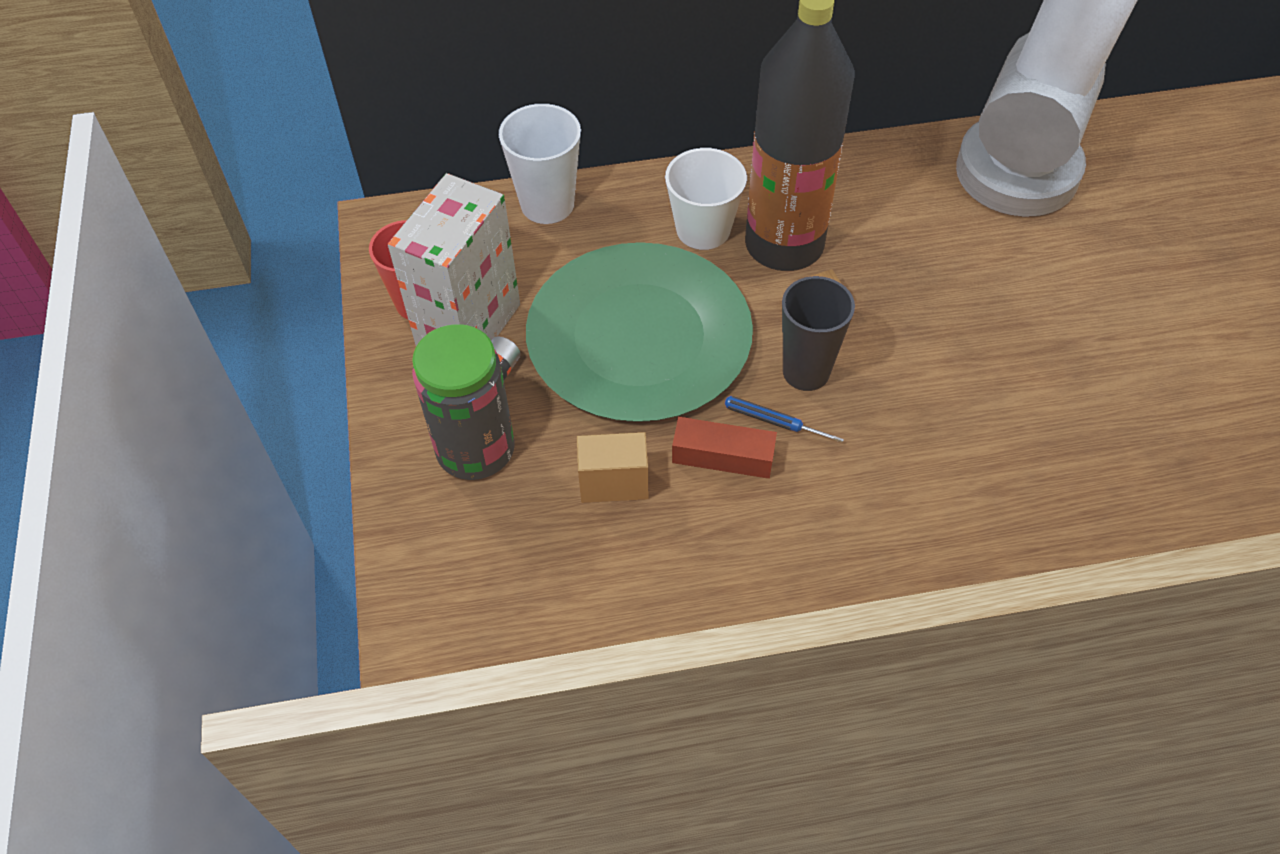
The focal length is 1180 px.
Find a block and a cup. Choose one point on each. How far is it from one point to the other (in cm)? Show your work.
Block: at (723, 447), depth ≈ 111.4 cm
Cup: at (809, 345), depth ≈ 111.4 cm
Offset in the image plane ≈ 12.6 cm
Depth offset = 111.4 - 111.4 = 0.0 cm
Distance = √(offset in the image plane² + depth offset²) = √(12.6² + 0.0²) = 12.6 cm
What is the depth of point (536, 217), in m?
1.31
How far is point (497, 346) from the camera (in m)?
1.18
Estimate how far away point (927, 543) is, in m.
1.09
